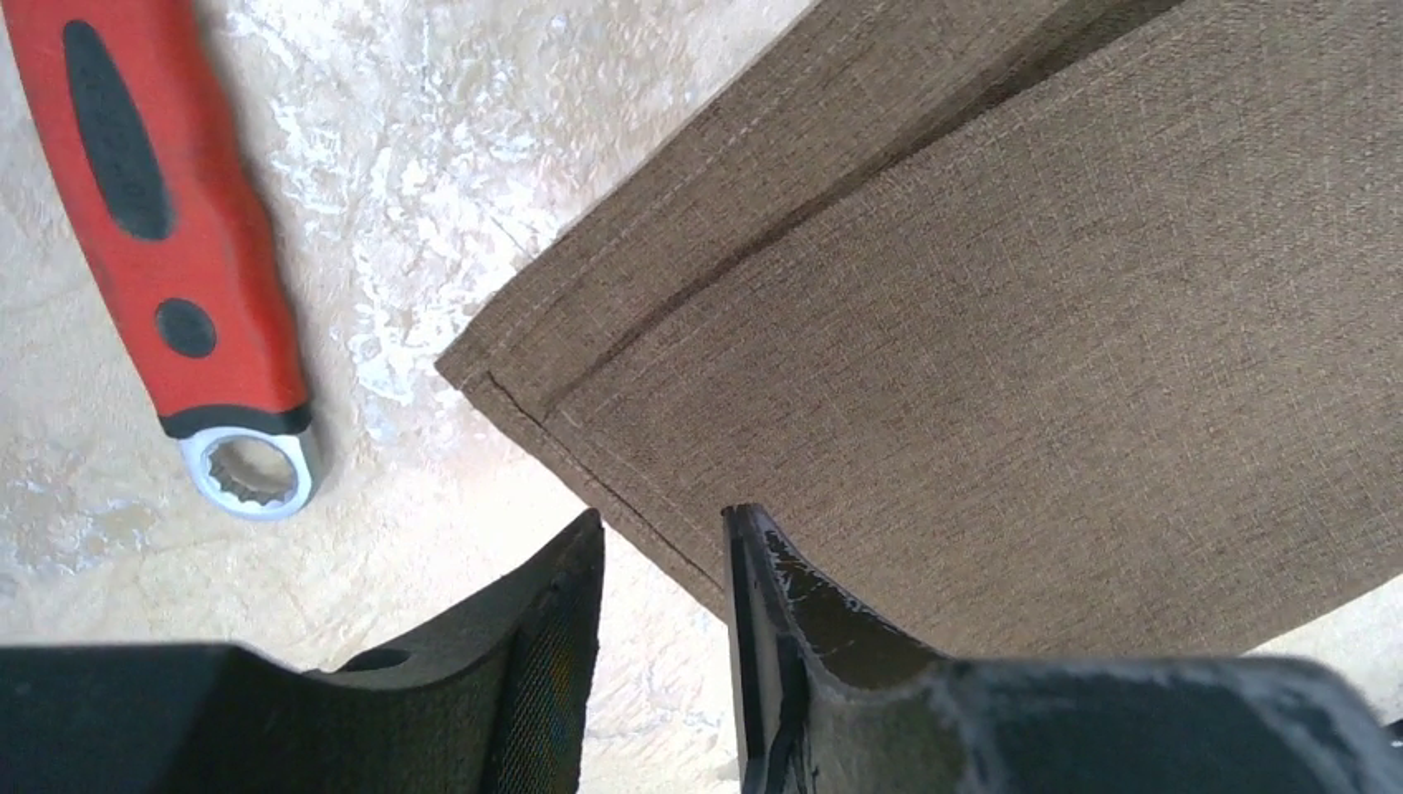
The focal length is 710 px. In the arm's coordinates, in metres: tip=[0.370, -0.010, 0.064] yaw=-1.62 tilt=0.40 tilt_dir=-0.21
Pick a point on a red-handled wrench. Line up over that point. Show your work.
Red-handled wrench: pixel (133, 119)
Where the gripper would land: (670, 411)
Error right in the picture ≈ -0.105 m
Error up in the picture ≈ 0.077 m
Picture right, in the arm's axes = (cos(yaw), sin(yaw)) = (cos(-1.62), sin(-1.62)) = (-0.049, -0.999)
Picture up, in the arm's axes = (-sin(yaw), cos(yaw)) = (0.999, -0.049)
Move = error right × picture right + error up × picture up = -0.105 × (-0.049, -0.999) + 0.077 × (0.999, -0.049) = (0.082, 0.101) m
Target = tip + move = (0.370, -0.010) + (0.082, 0.101) = (0.452, 0.091) m
Length of the move = √(0.082² + 0.101²) = 0.130 m
Lined up to begin with (within 0.02 m)? 0.130 ≥ 0.02, so no
